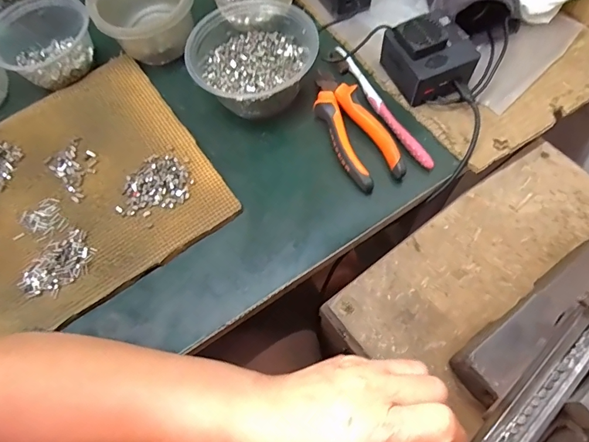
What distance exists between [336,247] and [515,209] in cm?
19.0

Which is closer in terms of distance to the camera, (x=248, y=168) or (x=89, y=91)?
(x=248, y=168)

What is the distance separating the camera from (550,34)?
1.488 feet

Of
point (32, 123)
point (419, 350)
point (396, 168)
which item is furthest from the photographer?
point (32, 123)

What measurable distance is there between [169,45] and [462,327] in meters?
0.442

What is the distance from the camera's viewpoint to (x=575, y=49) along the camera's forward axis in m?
0.448

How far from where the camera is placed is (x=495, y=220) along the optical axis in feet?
1.311

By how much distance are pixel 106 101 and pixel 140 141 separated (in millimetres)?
81

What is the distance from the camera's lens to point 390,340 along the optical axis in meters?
0.360

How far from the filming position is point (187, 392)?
0.257 m

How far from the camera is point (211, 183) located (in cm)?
40.7

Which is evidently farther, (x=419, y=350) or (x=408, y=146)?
(x=408, y=146)

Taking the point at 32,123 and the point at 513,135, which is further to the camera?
the point at 32,123

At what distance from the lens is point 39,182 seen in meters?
0.428

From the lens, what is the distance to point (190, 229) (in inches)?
15.24

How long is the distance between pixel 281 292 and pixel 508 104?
310mm

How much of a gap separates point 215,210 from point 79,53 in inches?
10.74

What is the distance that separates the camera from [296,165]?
0.424 m

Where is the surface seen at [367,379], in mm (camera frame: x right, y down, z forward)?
(43, 95, 238)

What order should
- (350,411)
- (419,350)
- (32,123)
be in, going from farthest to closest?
(32,123) > (419,350) > (350,411)

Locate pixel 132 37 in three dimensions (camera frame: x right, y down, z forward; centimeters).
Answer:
(-18.2, -20.7, 44.7)

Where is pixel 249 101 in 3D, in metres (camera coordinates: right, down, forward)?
(-0.045, -0.121, 0.401)

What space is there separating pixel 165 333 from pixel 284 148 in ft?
0.731
